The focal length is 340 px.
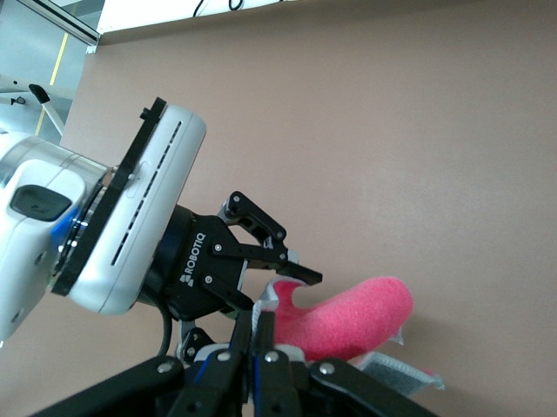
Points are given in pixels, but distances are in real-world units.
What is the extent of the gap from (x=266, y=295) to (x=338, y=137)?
43.2 cm

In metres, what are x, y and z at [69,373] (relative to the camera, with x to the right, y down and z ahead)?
(-0.496, 0.384, 0.782)

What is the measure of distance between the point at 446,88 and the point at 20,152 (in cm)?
52.3

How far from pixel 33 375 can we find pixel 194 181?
2.193 ft

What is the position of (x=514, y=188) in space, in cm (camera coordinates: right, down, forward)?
(30.3, -2.8, 43.2)

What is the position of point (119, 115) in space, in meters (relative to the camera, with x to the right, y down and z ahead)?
(-0.430, -0.251, 0.893)

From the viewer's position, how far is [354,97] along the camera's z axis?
1.866 ft

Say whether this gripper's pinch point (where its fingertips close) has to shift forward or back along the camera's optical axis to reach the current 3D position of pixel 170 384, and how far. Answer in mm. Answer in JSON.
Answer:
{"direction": "back", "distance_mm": 59}

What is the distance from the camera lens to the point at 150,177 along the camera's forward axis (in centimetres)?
20.6

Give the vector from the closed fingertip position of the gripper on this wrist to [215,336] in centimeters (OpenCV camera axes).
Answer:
(-10.6, 16.8, 43.7)

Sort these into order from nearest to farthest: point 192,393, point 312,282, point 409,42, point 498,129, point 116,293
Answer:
point 192,393
point 116,293
point 312,282
point 498,129
point 409,42

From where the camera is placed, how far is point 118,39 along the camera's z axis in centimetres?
97.1

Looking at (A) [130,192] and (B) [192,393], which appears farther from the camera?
(A) [130,192]

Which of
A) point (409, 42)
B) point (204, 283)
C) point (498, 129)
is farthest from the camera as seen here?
point (409, 42)

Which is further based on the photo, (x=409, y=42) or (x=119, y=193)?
(x=409, y=42)

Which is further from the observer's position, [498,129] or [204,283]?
[498,129]

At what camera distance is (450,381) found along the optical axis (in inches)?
16.62

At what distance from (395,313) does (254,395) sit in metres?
0.133

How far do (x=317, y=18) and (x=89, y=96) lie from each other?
2.396ft

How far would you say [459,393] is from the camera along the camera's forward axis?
415mm

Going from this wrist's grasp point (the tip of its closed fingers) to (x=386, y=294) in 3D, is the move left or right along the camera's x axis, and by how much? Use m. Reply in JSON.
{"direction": "right", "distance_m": 0.078}

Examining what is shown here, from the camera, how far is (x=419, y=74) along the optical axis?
522 millimetres

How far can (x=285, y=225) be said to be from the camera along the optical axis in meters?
0.584

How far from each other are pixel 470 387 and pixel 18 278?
0.477 metres

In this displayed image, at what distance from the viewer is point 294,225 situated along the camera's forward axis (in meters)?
0.576

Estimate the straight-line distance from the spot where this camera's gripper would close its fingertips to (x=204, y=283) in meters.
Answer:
0.098

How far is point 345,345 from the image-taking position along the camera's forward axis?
0.599 ft
